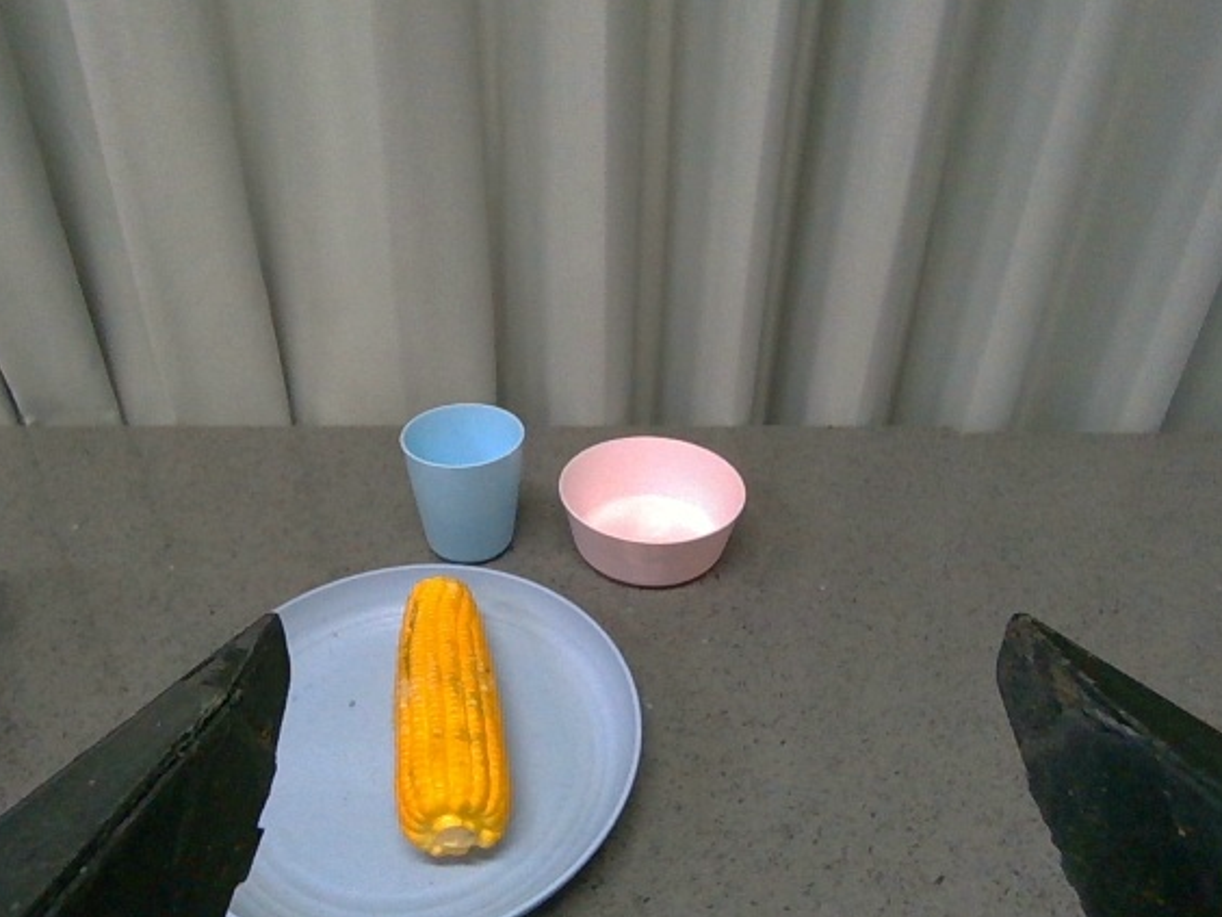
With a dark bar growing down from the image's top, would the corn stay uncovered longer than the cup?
yes
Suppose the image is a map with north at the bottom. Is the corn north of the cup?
yes
